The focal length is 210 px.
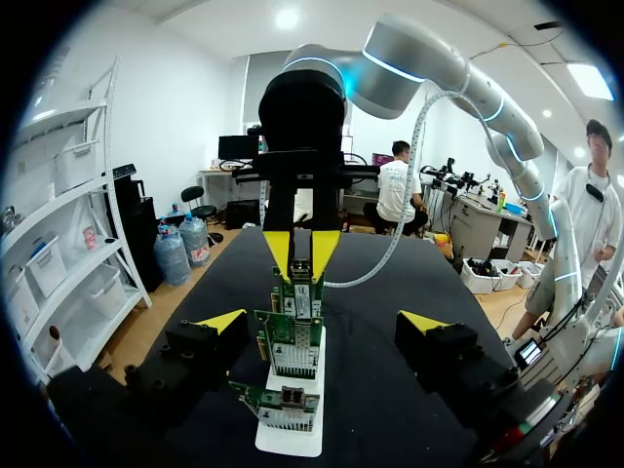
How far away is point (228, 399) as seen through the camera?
0.195 metres

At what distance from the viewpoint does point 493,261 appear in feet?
5.079

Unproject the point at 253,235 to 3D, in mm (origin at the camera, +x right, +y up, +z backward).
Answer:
(-223, 10, -646)

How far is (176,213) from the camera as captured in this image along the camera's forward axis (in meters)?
1.700

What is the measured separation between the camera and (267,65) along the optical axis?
221.5 cm

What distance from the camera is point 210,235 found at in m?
2.177

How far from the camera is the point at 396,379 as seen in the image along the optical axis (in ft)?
0.790

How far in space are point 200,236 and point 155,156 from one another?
102.6 cm

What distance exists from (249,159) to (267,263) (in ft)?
8.471

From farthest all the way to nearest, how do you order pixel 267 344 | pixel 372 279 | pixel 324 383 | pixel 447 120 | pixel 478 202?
pixel 447 120 → pixel 478 202 → pixel 372 279 → pixel 324 383 → pixel 267 344

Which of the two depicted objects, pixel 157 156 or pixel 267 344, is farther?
pixel 157 156

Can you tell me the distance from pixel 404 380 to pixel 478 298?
178.1 centimetres

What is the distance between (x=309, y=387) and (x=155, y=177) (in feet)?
7.447

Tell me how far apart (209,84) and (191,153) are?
1056 mm

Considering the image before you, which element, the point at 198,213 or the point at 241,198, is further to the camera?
the point at 241,198

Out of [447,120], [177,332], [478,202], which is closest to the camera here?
[177,332]

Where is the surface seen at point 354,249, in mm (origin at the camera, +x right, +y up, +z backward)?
(99, -32, -608)

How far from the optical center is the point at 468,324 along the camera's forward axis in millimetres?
328

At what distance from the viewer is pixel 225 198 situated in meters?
2.943

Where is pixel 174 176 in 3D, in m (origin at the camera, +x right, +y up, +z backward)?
(-1.661, 0.694, -1.804)

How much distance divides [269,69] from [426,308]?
343.4 cm

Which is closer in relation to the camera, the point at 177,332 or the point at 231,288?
the point at 177,332

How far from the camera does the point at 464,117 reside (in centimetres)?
216.1
